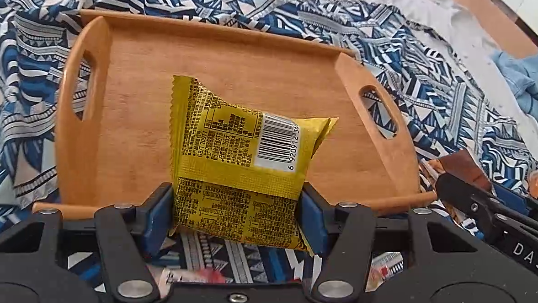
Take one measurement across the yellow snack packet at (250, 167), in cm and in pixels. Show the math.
Real size ≈ 5.7 cm
Endpoints: (171, 150), (304, 179)
Size in the image = sqrt((304 - 171)^2 + (179 - 150)^2) = 136 px
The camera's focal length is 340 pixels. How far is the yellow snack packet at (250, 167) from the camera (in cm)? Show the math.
Depth = focal length * real size / size in the image = 340 * 5.7 / 136 = 14.2 cm
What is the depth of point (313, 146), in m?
0.14
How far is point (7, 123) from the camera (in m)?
0.22
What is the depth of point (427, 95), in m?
0.47
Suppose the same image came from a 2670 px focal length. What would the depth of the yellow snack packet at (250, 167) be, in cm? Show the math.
Depth = focal length * real size / size in the image = 2670 * 5.7 / 136 = 111.9 cm
